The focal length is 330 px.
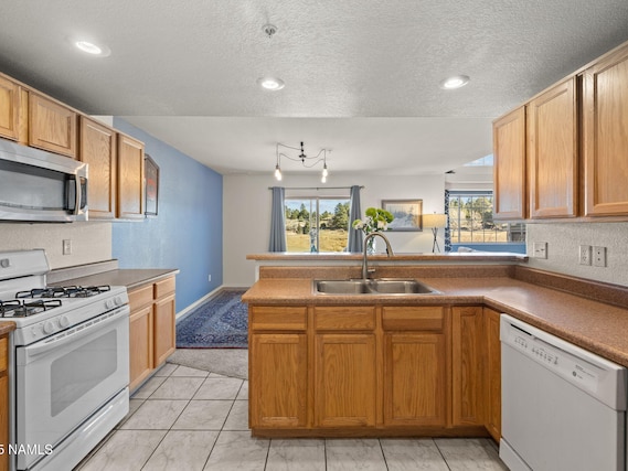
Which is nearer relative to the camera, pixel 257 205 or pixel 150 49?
pixel 150 49

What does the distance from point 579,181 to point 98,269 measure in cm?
342

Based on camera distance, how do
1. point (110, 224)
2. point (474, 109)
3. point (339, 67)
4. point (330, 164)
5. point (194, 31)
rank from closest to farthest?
point (194, 31), point (339, 67), point (474, 109), point (110, 224), point (330, 164)

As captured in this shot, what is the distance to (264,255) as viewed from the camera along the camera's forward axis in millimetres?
2546

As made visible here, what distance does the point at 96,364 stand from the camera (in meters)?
1.88

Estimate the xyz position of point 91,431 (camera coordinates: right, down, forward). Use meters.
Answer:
(-1.23, 1.09, 1.82)

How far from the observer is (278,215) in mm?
6753

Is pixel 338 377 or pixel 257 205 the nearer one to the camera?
pixel 338 377

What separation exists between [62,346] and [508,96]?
3.05 meters

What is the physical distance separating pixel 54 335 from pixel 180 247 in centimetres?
330

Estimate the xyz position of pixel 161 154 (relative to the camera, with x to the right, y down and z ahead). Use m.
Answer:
(-1.92, -1.02, 4.14)

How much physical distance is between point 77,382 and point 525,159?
280 centimetres

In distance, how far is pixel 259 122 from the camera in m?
3.51

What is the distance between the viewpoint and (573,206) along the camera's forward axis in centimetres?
157

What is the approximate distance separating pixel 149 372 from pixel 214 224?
405 centimetres

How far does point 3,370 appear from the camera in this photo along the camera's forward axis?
4.59 ft

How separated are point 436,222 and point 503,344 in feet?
16.7

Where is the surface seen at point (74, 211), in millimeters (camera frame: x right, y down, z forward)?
(-1524, -155, 2095)

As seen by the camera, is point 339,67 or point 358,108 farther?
point 358,108

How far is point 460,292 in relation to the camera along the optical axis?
201cm

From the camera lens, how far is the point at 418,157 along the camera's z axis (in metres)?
5.24

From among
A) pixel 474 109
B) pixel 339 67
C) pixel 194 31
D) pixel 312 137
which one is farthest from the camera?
pixel 312 137

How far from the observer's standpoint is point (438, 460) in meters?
1.81
